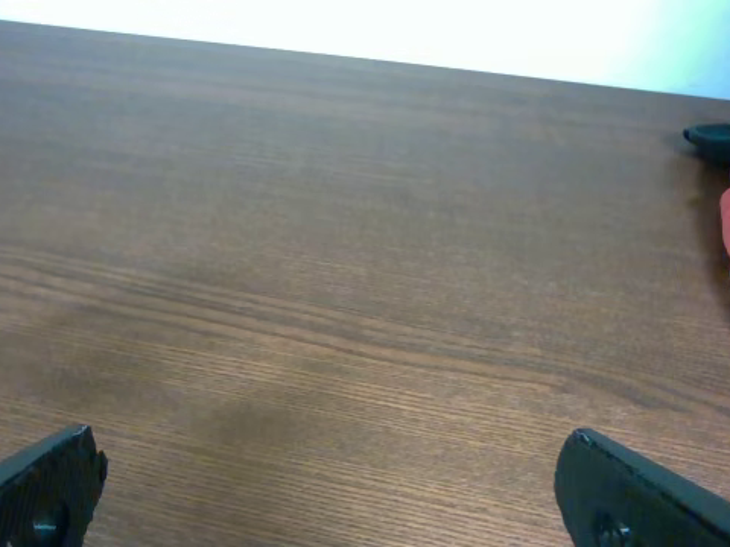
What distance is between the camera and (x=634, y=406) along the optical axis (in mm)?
273

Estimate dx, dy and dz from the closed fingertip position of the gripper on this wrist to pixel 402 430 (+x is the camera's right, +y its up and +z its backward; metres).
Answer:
(0.025, -0.044, -0.154)

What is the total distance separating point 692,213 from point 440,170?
0.658 ft

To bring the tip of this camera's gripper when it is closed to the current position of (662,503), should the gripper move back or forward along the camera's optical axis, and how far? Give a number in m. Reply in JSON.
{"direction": "back", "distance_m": 0.024}

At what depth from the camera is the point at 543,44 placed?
55.2 cm

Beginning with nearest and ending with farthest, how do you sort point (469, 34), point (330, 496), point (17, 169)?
point (330, 496) → point (17, 169) → point (469, 34)

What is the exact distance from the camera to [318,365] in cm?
27.2

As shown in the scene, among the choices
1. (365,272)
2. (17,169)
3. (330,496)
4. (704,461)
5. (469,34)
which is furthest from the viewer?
(469,34)

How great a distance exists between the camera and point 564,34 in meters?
0.54

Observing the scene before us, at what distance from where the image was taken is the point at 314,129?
45.3 centimetres

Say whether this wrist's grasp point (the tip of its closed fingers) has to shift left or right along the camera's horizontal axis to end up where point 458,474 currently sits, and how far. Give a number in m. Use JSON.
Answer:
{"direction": "right", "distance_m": 0.051}

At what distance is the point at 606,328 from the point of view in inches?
12.25

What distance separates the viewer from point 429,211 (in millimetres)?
379

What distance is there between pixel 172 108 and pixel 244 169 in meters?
0.13

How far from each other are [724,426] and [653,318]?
0.07 metres

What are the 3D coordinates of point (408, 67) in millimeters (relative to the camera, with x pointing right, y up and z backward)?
(49, 237, -569)

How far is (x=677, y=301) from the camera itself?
1.095ft

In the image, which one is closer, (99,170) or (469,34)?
(99,170)

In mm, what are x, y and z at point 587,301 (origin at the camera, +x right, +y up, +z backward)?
(142, -18, -327)

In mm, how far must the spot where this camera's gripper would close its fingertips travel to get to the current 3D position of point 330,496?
144

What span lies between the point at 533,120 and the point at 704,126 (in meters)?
0.15

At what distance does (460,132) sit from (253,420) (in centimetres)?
33.7

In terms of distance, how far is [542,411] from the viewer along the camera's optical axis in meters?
0.27

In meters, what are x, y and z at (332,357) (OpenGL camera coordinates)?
(-0.019, -0.047, -0.276)

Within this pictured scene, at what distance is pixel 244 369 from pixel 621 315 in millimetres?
234

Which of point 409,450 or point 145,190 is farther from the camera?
point 145,190
